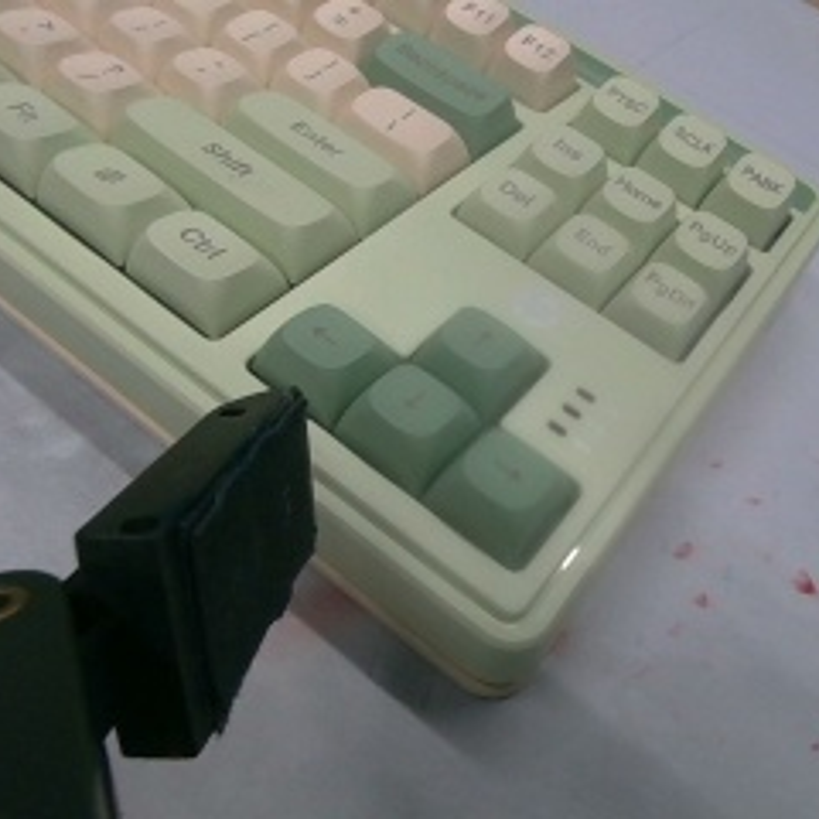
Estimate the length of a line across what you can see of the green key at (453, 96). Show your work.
Physical span ~ 3.6 cm
Endpoints: (383, 45), (507, 135)
Span in pixels = sqrt((507 - 383)**2 + (135 - 45)**2) = 153 px
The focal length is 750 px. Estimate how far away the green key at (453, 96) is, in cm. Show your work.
Distance from the camera = focal length * physical span / span in pixels = 750 * 3.6 / 153 = 17.6 cm
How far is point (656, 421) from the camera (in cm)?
13.8
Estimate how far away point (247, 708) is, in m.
0.11
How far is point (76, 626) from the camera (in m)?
0.06
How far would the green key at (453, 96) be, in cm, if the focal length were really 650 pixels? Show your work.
Distance from the camera = focal length * physical span / span in pixels = 650 * 3.6 / 153 = 15.3 cm
